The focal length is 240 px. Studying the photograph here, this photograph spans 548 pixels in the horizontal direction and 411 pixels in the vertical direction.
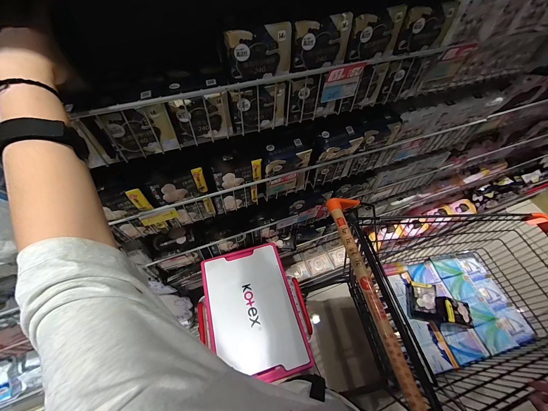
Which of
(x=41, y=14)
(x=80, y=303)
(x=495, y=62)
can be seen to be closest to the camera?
(x=80, y=303)

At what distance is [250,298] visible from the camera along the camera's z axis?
78.1 cm

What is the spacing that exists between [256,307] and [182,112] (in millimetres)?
615

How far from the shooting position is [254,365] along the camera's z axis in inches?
26.98

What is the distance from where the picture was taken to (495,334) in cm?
87.4

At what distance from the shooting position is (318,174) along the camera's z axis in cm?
70.2

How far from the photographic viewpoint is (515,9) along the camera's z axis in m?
0.500

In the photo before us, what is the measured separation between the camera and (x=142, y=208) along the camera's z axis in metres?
0.532

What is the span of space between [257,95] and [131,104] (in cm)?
20.3

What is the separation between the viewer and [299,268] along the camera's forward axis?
124.0 centimetres

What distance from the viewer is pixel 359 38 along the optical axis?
41.8 cm

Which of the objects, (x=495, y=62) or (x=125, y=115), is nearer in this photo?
(x=125, y=115)

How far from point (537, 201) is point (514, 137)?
45.15 inches

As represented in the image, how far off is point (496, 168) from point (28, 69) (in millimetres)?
1780

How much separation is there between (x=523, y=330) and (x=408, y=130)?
903 millimetres

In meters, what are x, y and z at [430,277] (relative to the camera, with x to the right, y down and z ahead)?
(0.670, 0.309, 1.013)

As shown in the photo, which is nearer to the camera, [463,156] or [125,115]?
[125,115]

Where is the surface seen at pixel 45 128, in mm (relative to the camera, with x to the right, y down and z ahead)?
(-226, -76, 234)

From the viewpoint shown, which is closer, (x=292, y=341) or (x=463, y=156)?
(x=292, y=341)

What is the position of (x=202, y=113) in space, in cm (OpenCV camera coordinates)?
(-12.6, -16.3, 41.8)

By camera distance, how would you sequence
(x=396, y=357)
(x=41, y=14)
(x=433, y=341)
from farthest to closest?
(x=433, y=341) → (x=396, y=357) → (x=41, y=14)

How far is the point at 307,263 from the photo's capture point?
125.5 cm

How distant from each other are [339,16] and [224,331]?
2.668 ft
